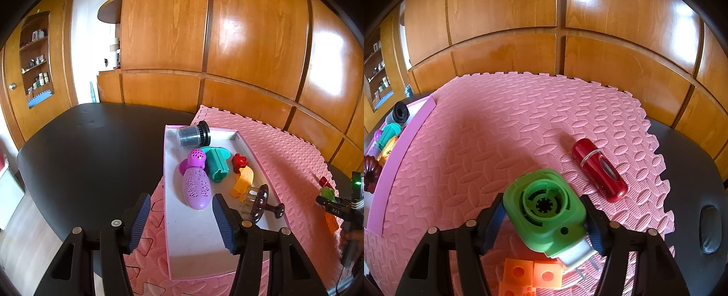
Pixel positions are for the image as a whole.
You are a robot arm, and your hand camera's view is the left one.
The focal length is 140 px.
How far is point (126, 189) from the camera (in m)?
0.25
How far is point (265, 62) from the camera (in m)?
0.33
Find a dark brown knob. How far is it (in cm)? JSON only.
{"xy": [261, 205], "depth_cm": 15.5}
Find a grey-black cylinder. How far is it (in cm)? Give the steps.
Location: (193, 136)
Endpoints: (179, 137), (210, 132)
Span in pixels = √((210 − 179)² + (137 − 132)²) = 31 px
Real span ≈ 6.3 cm
Distance = focal length × real span ÷ span in pixels = 140 × 6.3 ÷ 31 = 28.5 cm
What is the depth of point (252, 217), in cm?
16.2
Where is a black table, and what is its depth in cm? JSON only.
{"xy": [91, 148], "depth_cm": 34.0}
